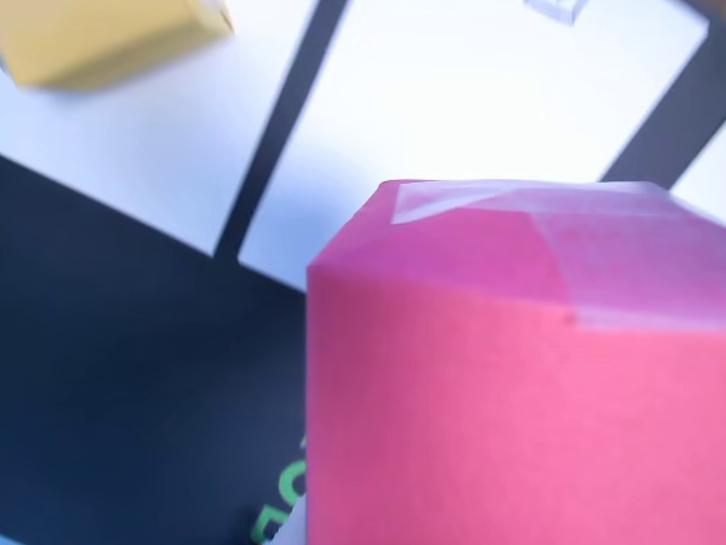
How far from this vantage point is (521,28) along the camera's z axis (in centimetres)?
17.4

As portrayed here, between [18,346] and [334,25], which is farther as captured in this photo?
[18,346]

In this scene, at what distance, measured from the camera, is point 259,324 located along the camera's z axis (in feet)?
0.777

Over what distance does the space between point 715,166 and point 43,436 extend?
398mm

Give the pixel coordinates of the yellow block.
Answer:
(94,25)

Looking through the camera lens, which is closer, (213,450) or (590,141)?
(590,141)

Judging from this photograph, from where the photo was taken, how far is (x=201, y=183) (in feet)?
0.652

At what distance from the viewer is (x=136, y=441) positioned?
0.269 metres

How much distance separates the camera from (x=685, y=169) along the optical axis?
20.3 centimetres

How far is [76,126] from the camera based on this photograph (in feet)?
0.608

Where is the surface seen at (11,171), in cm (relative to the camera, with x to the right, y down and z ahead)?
(-16.0, -4.6, 19.3)

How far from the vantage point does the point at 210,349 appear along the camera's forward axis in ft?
0.794

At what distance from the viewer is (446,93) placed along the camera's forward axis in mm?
185

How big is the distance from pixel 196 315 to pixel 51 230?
0.079 m

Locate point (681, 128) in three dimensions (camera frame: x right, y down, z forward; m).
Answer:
(0.134, -0.060, 0.194)

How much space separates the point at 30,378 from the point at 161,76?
0.195m

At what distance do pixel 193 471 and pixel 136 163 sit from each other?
205 mm
